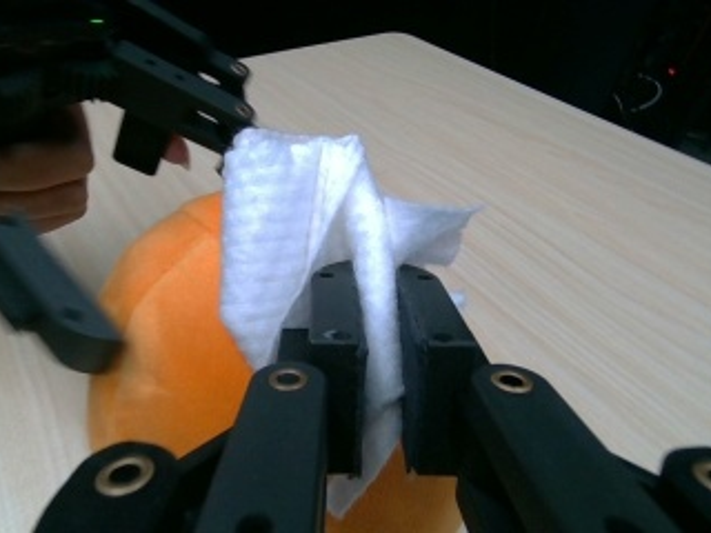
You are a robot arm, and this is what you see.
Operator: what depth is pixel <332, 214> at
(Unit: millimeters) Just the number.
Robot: 100
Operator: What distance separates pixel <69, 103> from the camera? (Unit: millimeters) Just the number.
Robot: 157
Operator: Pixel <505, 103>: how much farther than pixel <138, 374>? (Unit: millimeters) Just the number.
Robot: 429
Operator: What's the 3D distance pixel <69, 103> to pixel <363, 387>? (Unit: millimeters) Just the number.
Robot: 148
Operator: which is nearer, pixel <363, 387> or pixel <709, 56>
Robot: pixel <363, 387>
